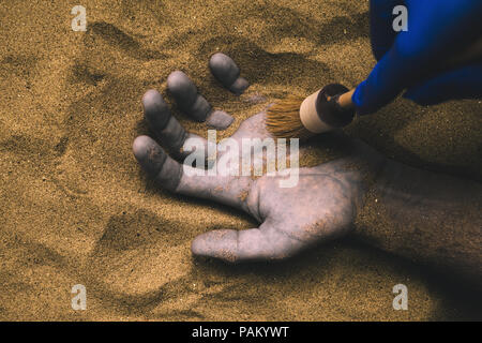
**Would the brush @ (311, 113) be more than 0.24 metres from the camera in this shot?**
yes

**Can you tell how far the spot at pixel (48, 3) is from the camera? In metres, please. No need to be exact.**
Somewhere near 0.43 metres.

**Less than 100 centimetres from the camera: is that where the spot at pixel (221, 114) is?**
yes

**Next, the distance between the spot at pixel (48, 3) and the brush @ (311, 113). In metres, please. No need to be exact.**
0.24 metres or so.

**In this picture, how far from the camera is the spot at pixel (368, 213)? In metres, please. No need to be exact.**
It's roughly 0.41 metres from the lens.

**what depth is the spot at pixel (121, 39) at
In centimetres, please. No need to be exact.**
The depth is 43 centimetres.

